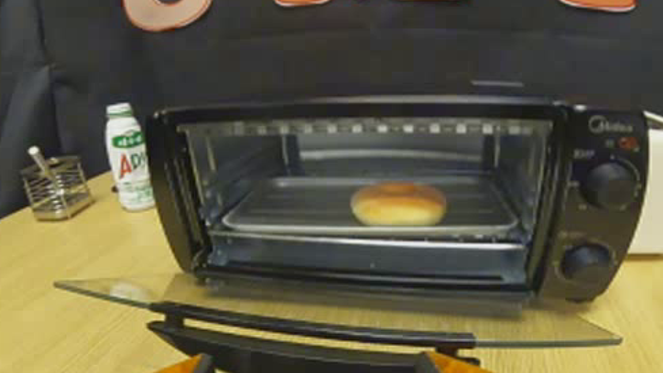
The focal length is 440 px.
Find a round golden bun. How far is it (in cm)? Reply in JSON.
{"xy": [399, 205], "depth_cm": 35.2}
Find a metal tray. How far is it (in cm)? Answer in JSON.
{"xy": [278, 212], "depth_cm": 40.2}
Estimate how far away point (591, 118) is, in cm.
23.0
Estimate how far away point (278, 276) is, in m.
0.380
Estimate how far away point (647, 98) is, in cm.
65.6
